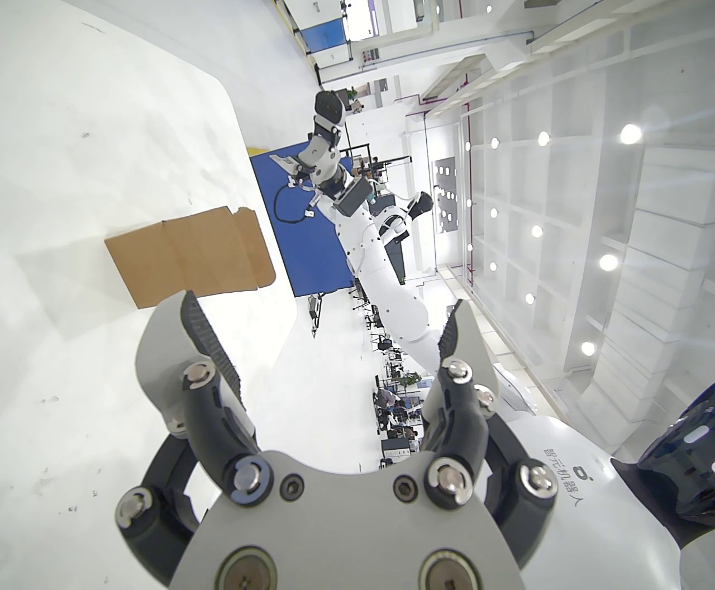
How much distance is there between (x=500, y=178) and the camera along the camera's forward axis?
5676 millimetres

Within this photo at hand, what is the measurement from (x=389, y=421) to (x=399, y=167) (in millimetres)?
6189

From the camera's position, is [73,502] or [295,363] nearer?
[73,502]

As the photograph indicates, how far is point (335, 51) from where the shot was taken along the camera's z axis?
16.472 feet

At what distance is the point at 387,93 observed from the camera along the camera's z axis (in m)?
6.387

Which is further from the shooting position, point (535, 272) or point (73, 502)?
point (535, 272)

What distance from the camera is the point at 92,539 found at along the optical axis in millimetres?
200

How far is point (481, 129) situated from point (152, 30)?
674.5 centimetres

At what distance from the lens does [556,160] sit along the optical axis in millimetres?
4205

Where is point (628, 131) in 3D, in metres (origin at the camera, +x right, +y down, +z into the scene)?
(3.590, -2.190, 3.063)

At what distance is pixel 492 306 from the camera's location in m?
6.812

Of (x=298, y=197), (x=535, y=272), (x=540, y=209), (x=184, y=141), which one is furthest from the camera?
(x=535, y=272)

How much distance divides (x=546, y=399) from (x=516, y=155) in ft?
16.199

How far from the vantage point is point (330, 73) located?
212.09 inches

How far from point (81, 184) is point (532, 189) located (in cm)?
625.3

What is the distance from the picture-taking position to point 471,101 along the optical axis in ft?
20.274

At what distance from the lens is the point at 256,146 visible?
2.506 m

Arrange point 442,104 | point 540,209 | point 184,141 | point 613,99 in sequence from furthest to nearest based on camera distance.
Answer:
point 442,104, point 540,209, point 613,99, point 184,141

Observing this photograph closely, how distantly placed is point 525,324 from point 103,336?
6930 mm

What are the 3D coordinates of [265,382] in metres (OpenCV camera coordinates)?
(-0.171, 0.168, 0.551)

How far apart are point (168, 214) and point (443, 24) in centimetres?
670.8

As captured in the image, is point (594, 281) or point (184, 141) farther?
point (594, 281)

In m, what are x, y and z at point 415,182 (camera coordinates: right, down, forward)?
(1.703, -3.039, 6.730)
